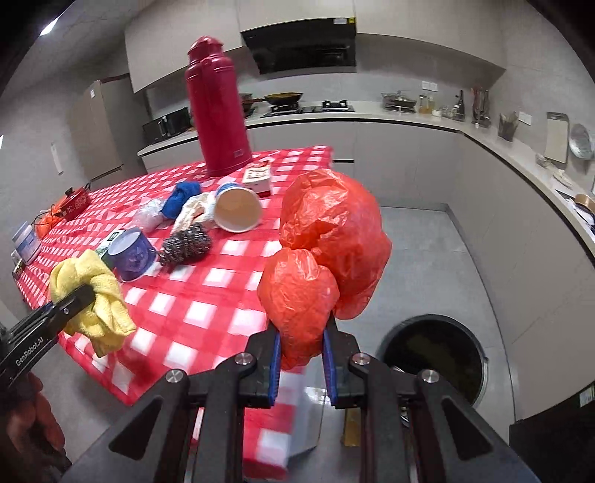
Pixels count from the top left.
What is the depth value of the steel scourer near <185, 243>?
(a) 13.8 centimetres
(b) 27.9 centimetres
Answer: (b)
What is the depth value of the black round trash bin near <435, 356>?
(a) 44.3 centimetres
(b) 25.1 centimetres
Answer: (a)
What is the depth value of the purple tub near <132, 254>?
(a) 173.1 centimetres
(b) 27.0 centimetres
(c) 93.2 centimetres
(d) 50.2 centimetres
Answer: (b)
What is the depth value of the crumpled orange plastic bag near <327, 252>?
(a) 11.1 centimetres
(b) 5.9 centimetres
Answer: (a)
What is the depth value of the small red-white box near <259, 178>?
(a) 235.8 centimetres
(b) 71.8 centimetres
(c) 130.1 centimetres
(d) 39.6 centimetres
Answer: (d)
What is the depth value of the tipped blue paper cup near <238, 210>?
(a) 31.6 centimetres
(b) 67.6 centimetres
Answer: (a)
